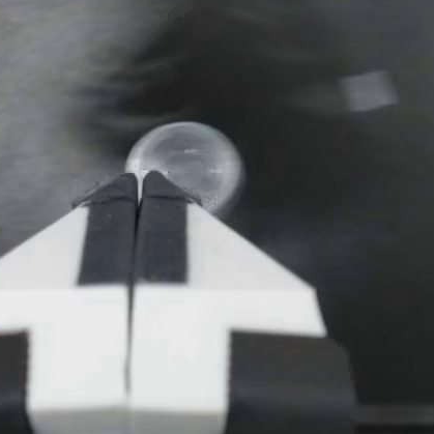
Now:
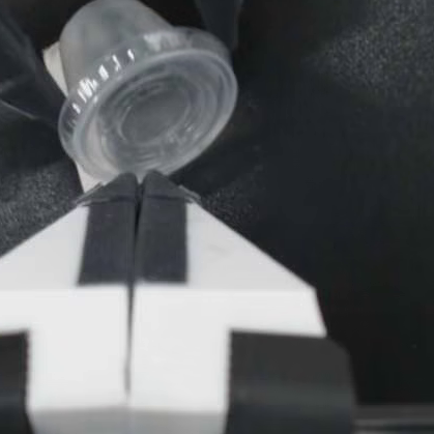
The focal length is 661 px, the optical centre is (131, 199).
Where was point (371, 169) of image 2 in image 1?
[319, 256]
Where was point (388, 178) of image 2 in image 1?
[329, 263]
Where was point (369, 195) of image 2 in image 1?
[316, 271]
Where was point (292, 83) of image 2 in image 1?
[279, 200]
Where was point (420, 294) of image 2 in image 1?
[339, 333]
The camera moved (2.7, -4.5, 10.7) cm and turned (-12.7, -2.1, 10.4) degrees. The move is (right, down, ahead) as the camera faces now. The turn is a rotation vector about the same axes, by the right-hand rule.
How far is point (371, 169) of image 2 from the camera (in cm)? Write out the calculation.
Match in image 1: (319, 256)
Lens distortion: small
With the camera's turn undone = (319, 256) rotated by (12.7, 2.1, -10.4) degrees = (342, 71)
Disparity in y = 71 − 169 = -98 px
Pixels from centre = 71 − 199 = -128 px
Depth = (focal length × move down − pixels from centre × move ahead) / disparity = (661 × (-4.5) − (-128) × 10.7) / (-98) = (-2974.5 − (-1369.6)) / (-98) = -1604.9 / (-98) = 16.4 cm
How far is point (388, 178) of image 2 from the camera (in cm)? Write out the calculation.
Match in image 1: (329, 263)
Lens distortion: small
With the camera's turn undone = (329, 263) rotated by (12.7, 2.1, -10.4) degrees = (353, 77)
Disparity in y = 77 − 178 = -101 px
Pixels from centre = 77 − 199 = -122 px
Depth = (focal length × move down − pixels from centre × move ahead) / disparity = (661 × (-4.5) − (-122) × 10.7) / (-101) = (-2974.5 − (-1305.4)) / (-101) = -1669.1 / (-101) = 16.5 cm
